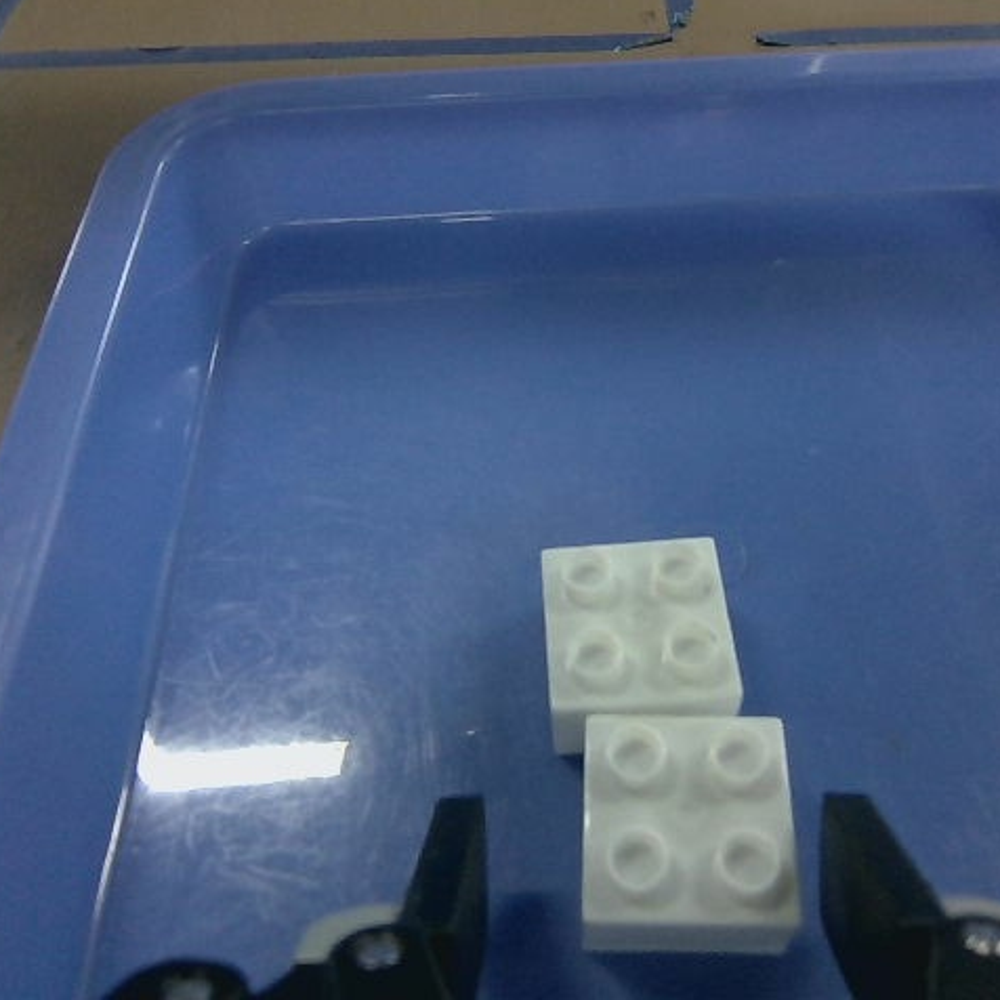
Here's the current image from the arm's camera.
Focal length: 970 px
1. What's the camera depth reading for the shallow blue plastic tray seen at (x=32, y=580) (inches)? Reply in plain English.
Approximately 6.5 inches.
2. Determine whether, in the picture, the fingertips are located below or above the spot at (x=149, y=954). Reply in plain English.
In the picture, the fingertips are above the spot at (x=149, y=954).
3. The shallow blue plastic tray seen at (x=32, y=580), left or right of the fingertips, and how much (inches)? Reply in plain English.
Approximately 4.2 inches to the left.
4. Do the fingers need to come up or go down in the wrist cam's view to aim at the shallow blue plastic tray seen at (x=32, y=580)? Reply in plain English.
Move up in the image.
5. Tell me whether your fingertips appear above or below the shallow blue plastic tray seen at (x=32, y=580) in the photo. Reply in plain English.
In the photo, the fingertips are below the shallow blue plastic tray seen at (x=32, y=580).
